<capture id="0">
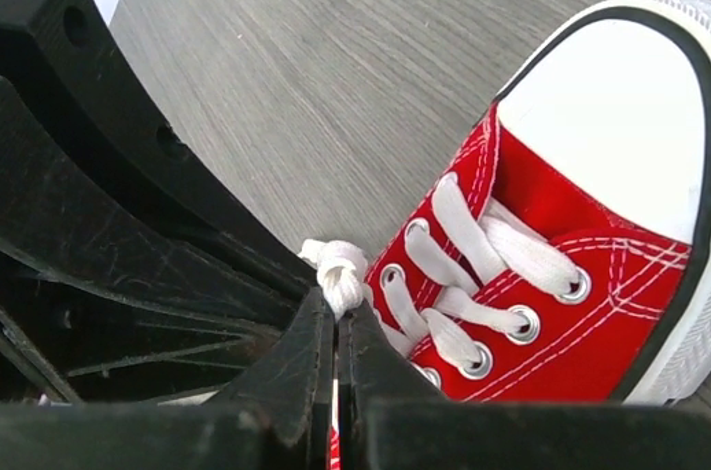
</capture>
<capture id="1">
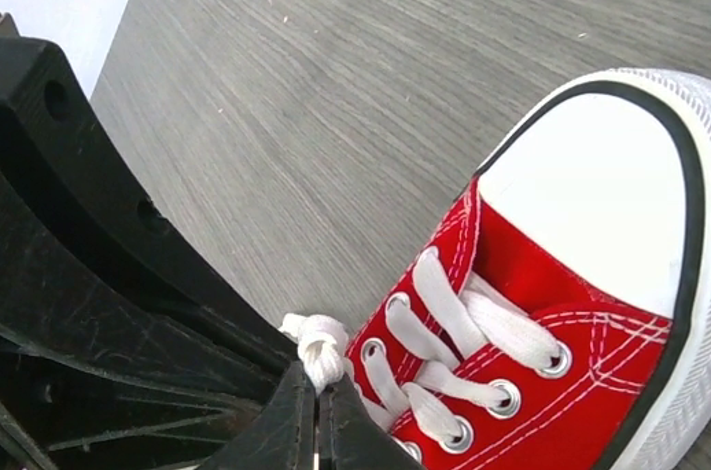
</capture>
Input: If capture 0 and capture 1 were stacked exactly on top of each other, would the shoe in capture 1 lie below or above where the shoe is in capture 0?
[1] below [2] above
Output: [1]
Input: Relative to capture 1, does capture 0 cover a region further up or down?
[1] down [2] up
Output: [1]
